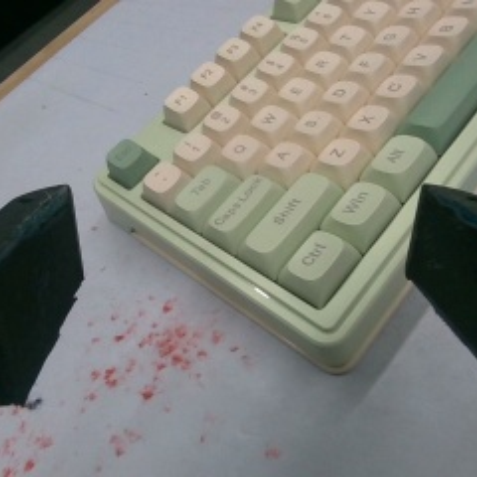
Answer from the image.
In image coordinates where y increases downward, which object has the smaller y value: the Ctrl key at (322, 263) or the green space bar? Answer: the green space bar
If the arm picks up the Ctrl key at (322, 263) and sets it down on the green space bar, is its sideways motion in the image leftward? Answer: no
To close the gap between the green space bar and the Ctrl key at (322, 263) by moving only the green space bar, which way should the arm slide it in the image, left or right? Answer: left
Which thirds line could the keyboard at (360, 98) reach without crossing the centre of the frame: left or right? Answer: right
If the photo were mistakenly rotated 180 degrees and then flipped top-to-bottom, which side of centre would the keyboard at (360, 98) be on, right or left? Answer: left
